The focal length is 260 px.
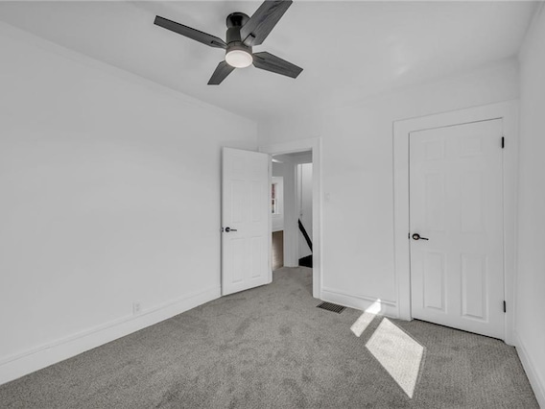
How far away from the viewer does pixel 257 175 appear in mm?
3959

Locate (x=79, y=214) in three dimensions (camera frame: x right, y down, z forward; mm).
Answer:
(-1675, 87, 2255)

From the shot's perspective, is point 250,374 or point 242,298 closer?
point 250,374

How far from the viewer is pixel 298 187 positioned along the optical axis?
5.37 m

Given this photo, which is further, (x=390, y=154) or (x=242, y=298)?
(x=242, y=298)

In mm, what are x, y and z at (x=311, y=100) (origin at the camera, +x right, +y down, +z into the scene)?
(471, -1276, 3250)

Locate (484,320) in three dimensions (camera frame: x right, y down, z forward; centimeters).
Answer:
(196, 107, 250)

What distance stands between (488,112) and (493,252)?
1.28m

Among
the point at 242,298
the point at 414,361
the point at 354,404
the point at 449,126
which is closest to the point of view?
the point at 354,404

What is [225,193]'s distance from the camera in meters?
3.56

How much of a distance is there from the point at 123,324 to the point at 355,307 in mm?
2548

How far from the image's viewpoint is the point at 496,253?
96.1 inches

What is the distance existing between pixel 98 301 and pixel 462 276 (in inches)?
135

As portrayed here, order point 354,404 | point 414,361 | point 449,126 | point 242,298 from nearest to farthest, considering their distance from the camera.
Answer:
point 354,404
point 414,361
point 449,126
point 242,298

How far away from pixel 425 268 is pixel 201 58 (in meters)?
2.99

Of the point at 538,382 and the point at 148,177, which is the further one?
the point at 148,177

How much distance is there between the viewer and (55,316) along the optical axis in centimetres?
211

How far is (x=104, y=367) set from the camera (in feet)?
6.72

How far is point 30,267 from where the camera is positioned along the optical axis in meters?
1.98

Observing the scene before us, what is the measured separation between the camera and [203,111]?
3.36 m

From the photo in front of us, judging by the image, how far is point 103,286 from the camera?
241 cm

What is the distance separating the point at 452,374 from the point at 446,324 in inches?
33.5

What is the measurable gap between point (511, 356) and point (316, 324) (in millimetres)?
1590
